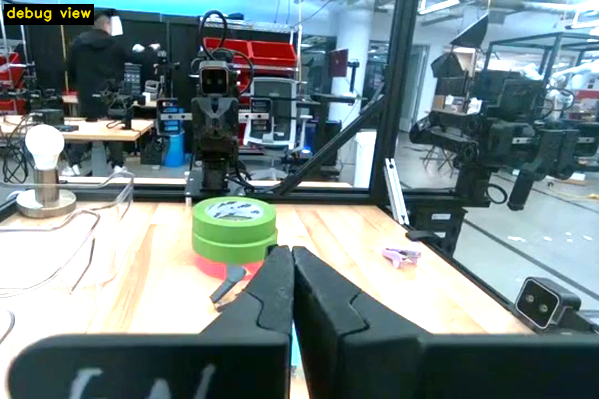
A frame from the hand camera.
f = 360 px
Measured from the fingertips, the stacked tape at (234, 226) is 34.9 centimetres away.
